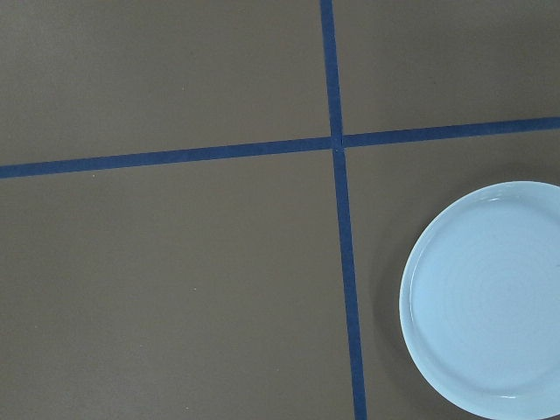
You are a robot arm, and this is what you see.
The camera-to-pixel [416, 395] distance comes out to 0.338 m.
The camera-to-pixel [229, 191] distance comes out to 0.334 m.
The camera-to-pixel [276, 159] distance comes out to 0.333 m.
